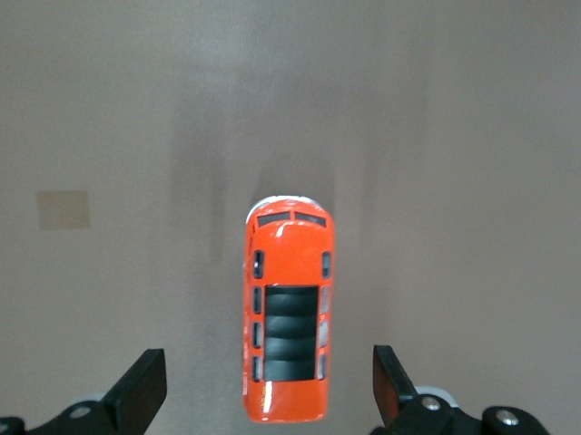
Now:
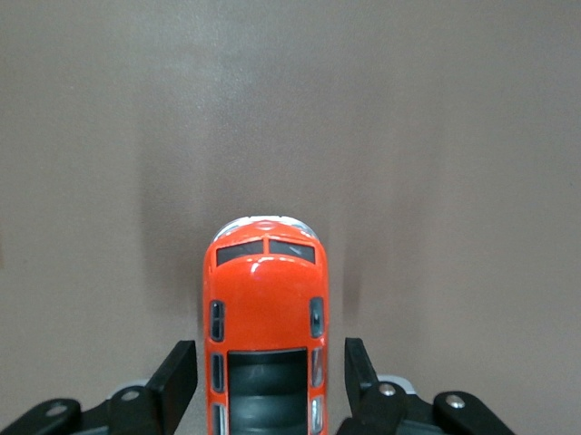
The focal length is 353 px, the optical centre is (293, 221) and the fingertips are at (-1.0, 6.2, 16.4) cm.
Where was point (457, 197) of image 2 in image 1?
[436, 187]
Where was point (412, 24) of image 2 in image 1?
[404, 55]
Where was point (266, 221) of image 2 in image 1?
[290, 200]
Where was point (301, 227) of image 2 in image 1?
[315, 204]
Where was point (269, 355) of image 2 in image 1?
[293, 288]
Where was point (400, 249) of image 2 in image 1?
[388, 226]
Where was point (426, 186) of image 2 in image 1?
[411, 178]
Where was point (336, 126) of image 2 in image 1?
[343, 130]
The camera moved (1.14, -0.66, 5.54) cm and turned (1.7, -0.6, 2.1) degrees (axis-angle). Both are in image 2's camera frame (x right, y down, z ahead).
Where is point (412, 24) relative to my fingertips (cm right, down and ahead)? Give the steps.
Same point in image 1: (404, 55)
Lens distortion: small
Without the rotation = (404, 55) rotated by (-1.7, 0.6, -2.1) degrees = (401, 63)
Disparity in y = 63 - 24 = 39 px
Pixels from centre = 63 - 221 = -158 px
Depth = (focal length * move down - pixels from centre * move ahead) / disparity = (353 * (-0.66) - (-158) * 5.54) / 39 = (-232.98 - (-875.32)) / 39 = 642.34 / 39 = 16.5 cm
Right of the camera = (x - centre x) * depth / focal length = (412 - 293) * 16.5 / 353 = 5.6 cm
Down from the camera = (y - centre y) * depth / focal length = (24 - 221) * 16.5 / 353 = -9.2 cm
Offset = (right, down, depth) - fingertips = (5.6, -9.2, 16.5) - (-1.0, 6.2, 16.4) = (6.6, -15.4, 0.1) cm
If I closed now, would that point be between the fingertips? no
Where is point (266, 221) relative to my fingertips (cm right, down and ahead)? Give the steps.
Same point in image 1: (290, 200)
Lens distortion: small
Without the rotation = (290, 200) rotated by (-1.7, 0.6, -2.1) degrees = (293, 211)
Disparity in x = 293 - 266 = 27 px
Pixels from centre = 293 - 293 = 0 px
Depth = (focal length * move right - pixels from centre * move ahead) / disparity = (353 * 1.14 - 0 * 5.54) / 27 = (402.42 - 0) / 27 = 402.42 / 27 = 14.9 cm
Right of the camera = (x - centre x) * depth / focal length = (266 - 293) * 14.9 / 353 = -1.1 cm
Down from the camera = (y - centre y) * depth / focal length = (221 - 221) * 14.9 / 353 = 0.0 cm
Offset = (right, down, depth) - fingertips = (-1.1, 0.0, 14.9) - (-1.0, 6.2, 16.4) = (-0.1, -6.2, -1.5) cm
If I closed now, would that point be between the fingertips? no
